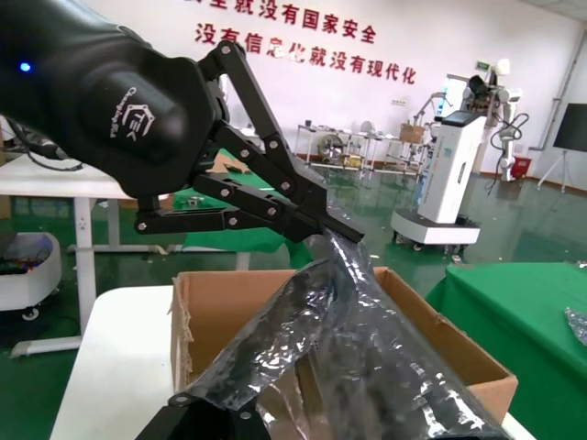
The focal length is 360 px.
(1) Point to a glossy green floor, then give the depth in feet.
Solution: (404, 266), 9 feet
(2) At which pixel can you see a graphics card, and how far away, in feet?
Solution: I can't see the graphics card here.
